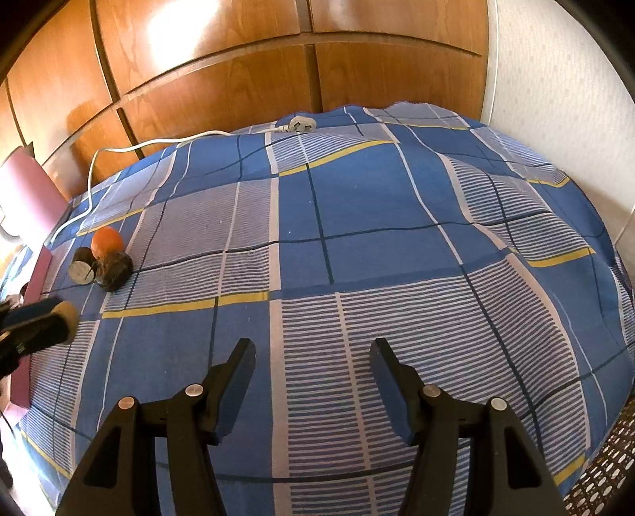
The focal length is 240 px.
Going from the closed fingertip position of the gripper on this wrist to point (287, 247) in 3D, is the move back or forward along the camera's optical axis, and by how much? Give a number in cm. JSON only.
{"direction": "forward", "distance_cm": 5.1}

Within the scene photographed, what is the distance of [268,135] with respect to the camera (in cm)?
26.3

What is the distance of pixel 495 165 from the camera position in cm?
24.0

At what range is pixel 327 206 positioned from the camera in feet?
0.672

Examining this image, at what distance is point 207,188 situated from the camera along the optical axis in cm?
25.2

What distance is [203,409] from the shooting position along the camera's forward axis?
0.068 metres

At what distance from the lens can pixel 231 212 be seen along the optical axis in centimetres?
21.7

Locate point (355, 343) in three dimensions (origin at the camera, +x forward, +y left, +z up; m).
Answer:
(0.129, -0.024, -0.037)

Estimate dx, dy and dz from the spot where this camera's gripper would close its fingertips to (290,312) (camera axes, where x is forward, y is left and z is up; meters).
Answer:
(0.016, 0.014, 0.015)

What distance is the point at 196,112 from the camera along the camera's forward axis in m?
0.348

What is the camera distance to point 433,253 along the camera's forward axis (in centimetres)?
16.2

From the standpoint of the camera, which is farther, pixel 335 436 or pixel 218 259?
pixel 218 259

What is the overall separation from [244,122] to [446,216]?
15.68 inches

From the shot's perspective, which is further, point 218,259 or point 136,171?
point 136,171

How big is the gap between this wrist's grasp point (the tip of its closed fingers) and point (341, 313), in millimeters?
26

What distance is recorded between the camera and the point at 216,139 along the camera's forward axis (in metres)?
0.297

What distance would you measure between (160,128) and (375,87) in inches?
16.93

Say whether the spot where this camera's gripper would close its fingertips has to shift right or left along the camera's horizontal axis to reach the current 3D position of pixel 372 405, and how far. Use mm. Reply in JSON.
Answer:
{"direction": "right", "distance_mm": 29}

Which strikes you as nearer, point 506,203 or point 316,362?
point 316,362

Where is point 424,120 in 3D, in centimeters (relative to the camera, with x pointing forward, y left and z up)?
(32.9, -19.5, 27.3)

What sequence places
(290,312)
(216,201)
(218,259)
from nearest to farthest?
(290,312) → (218,259) → (216,201)

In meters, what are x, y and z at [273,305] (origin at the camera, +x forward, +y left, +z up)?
(0.150, 0.024, -0.018)

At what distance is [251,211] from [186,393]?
6.89 inches

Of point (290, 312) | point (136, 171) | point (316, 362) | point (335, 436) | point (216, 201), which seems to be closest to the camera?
point (335, 436)

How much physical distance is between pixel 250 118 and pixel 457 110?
0.443 metres

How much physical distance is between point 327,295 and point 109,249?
21.8cm

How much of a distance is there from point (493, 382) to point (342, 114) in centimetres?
43.3
